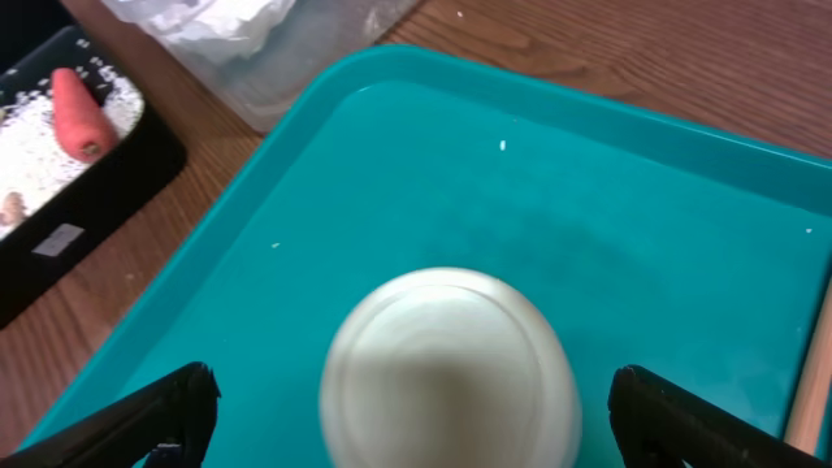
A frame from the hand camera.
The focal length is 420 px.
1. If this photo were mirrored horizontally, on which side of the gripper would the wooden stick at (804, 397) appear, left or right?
Left.
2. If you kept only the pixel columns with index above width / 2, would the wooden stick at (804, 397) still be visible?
Yes.
